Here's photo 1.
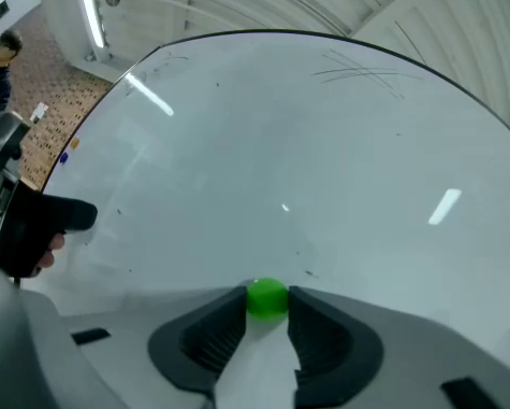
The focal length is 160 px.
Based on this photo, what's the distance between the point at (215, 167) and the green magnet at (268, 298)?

I get 12.6 centimetres.

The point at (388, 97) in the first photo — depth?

About 15.9 centimetres.

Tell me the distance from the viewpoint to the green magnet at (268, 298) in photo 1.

Maybe 10.6 centimetres.

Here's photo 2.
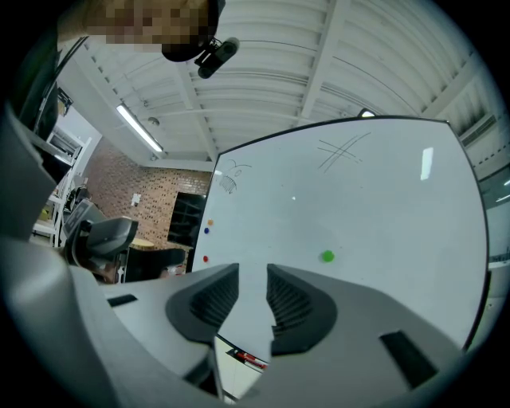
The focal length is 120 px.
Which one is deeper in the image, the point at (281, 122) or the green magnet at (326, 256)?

I'd go with the point at (281, 122).

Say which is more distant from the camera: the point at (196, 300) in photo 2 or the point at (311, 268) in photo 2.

The point at (311, 268) in photo 2, it's more distant.

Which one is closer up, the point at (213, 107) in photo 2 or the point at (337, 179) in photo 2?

That would be the point at (337, 179) in photo 2.

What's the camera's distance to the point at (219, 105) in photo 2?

The point at (219, 105) in photo 2 sits about 151.9 centimetres away.

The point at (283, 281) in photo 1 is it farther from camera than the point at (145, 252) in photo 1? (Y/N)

N

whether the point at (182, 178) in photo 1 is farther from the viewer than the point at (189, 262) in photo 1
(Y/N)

Y

